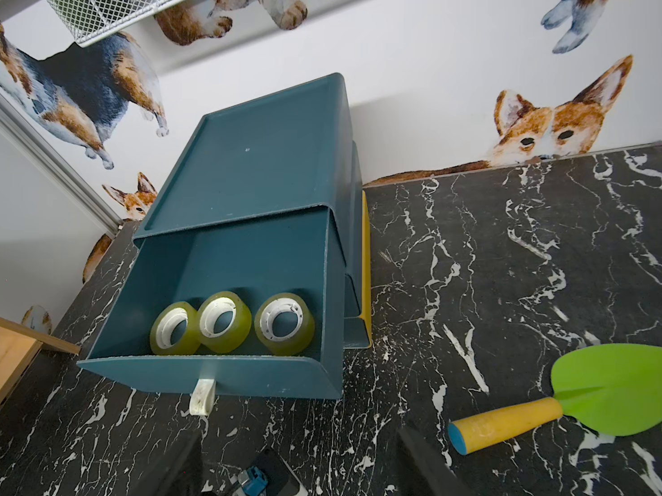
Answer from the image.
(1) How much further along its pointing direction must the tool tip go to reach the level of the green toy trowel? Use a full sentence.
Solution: Only counting the approach direction, the green toy trowel is forward of the fingertip plane by 14.3 centimeters.
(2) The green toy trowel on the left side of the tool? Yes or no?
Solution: No
